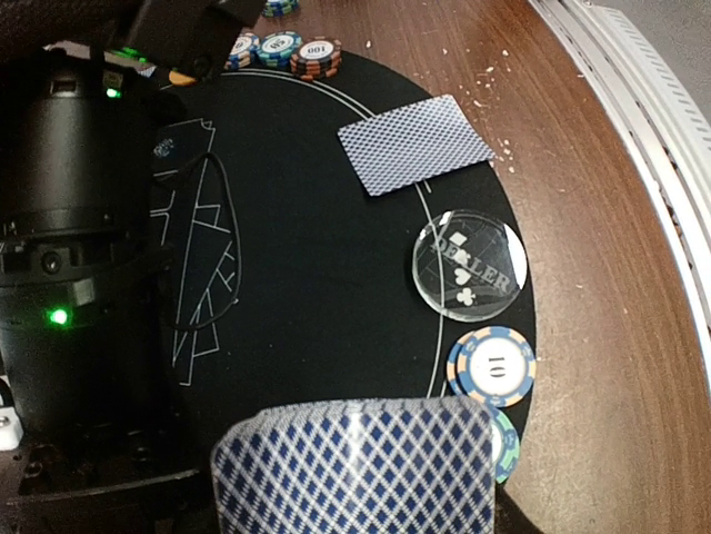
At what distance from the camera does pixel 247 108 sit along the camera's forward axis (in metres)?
0.25

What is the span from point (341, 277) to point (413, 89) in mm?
152

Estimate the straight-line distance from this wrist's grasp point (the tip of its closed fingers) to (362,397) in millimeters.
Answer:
82

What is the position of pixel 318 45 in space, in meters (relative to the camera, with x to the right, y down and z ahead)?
(-0.037, -0.185, 0.256)

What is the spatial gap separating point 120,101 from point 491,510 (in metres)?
0.13

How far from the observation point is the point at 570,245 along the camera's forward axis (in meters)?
0.20

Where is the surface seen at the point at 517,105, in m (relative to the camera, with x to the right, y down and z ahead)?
(0.112, -0.127, 0.240)

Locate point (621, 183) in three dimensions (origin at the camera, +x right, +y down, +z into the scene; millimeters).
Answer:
(177, -66, 212)

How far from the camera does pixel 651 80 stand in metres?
0.25

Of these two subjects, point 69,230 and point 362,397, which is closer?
point 69,230

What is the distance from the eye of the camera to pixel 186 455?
0.272 ft

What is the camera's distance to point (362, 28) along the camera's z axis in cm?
28.6

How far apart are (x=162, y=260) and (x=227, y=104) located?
0.21 m

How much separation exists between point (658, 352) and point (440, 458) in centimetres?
19.2

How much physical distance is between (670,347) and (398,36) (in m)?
0.31

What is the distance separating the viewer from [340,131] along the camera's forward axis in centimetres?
23.1

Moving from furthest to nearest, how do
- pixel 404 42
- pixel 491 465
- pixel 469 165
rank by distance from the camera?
pixel 404 42, pixel 469 165, pixel 491 465

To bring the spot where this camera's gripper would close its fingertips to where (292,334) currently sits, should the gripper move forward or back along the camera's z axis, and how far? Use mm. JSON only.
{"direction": "forward", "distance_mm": 96}

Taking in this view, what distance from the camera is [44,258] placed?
0.221ft

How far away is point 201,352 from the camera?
0.618 feet

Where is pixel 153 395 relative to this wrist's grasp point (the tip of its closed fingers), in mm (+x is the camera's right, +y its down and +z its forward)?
(-64, -18, 3)

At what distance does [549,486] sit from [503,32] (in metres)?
0.35

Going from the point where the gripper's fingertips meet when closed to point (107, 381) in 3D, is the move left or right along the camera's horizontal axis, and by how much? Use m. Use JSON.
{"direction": "left", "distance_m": 0.070}

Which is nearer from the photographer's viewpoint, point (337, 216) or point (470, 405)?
point (470, 405)

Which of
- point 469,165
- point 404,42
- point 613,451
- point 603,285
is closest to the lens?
point 613,451

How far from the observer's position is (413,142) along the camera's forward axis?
226 millimetres

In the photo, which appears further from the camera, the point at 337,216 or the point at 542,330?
the point at 337,216
